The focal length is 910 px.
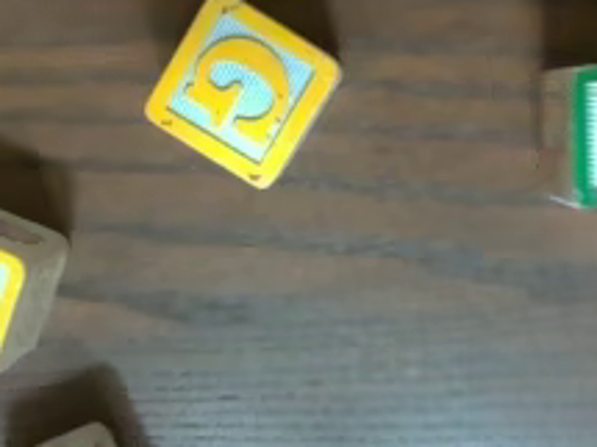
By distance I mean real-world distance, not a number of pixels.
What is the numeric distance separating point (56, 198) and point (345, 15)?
81 millimetres

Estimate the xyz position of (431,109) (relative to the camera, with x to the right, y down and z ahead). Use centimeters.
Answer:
(3.1, -2.6, 20.8)

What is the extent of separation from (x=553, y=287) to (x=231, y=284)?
76 millimetres

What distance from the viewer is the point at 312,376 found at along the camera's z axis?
8.64 inches

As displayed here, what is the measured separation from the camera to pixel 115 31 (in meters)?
0.21

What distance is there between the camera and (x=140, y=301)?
0.22 metres

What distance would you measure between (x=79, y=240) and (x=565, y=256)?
0.380 ft

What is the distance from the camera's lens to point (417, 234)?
0.698 ft

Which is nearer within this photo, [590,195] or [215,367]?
[590,195]

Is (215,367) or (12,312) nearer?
(12,312)

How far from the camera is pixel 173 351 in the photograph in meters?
0.22

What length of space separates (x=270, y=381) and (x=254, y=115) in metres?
0.07

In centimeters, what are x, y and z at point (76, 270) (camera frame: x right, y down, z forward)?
(-5.4, 1.1, 22.0)

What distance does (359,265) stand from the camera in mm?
215

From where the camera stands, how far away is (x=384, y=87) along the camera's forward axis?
20.8cm

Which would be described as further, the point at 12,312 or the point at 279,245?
the point at 279,245

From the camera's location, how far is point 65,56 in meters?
0.21

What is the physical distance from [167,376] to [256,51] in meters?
0.09

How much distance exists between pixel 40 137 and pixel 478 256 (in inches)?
4.25

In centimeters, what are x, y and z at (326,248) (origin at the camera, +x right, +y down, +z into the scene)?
(0.7, 0.6, 21.5)

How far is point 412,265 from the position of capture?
0.701 feet
